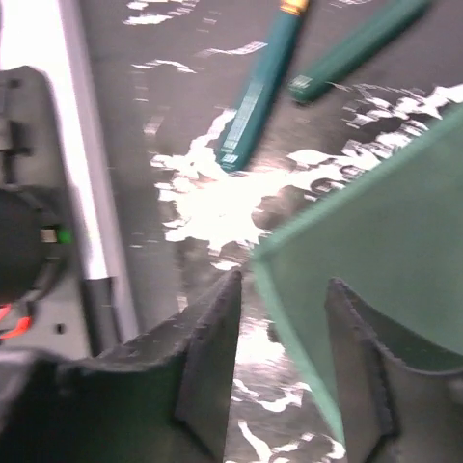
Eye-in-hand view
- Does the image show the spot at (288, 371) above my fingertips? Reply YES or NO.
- NO
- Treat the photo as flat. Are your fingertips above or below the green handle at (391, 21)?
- below
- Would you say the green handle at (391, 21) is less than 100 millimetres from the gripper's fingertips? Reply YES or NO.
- NO
